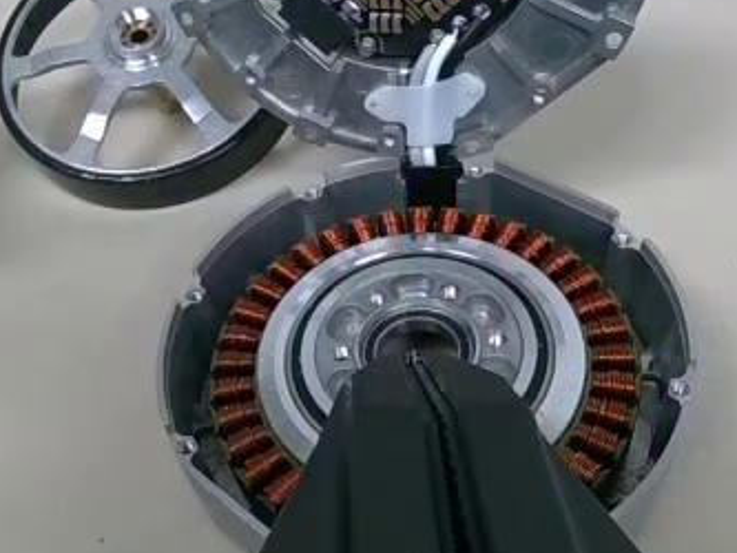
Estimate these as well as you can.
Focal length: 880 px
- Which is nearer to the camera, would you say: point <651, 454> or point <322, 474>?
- point <322, 474>
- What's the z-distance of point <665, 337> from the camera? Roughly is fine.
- about 17 cm
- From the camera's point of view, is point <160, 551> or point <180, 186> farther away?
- point <180, 186>
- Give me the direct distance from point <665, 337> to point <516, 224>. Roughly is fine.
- about 4 cm
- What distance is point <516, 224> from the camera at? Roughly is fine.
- about 18 cm
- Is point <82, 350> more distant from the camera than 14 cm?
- yes
